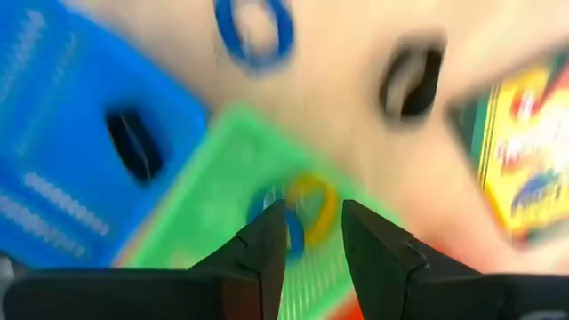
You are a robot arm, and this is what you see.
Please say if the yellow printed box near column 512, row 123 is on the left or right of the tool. Right.
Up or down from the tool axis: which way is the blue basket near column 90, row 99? Up.
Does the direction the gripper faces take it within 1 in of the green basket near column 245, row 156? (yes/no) No.
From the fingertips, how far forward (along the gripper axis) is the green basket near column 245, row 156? 97 mm.
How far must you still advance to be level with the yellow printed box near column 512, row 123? 85 mm.
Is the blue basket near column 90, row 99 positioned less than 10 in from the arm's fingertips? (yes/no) Yes.
